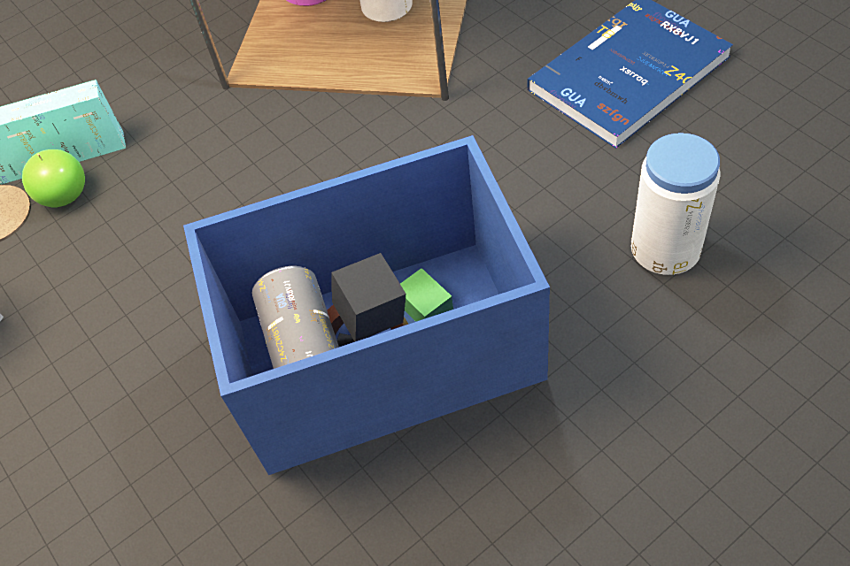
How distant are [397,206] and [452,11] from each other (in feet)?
1.483

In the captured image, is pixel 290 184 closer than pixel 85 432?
No

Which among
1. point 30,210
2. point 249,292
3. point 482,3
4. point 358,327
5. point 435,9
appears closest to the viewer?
point 358,327

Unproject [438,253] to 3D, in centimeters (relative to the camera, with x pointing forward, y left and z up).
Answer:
(103.9, -1.6, 3.4)

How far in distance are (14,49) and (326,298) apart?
68.8 centimetres

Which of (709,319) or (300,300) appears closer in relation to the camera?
(300,300)

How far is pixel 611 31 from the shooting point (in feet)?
3.955

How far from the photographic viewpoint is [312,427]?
0.866 m

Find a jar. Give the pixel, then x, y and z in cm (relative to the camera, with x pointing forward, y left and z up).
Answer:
(675, 202), at (89.8, -24.6, 7.9)

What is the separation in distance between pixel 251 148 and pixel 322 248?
0.908 ft

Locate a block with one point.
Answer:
[425,296]

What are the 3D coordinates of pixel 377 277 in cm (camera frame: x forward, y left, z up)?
(86.7, 4.5, 0.5)

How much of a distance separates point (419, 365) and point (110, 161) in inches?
23.02

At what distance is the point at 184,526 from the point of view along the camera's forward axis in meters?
0.891

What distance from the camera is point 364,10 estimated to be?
1279mm

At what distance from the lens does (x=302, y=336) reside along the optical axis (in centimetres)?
85.8

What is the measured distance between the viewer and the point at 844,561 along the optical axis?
2.662ft

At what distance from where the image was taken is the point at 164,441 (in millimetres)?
947

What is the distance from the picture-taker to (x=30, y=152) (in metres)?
1.158
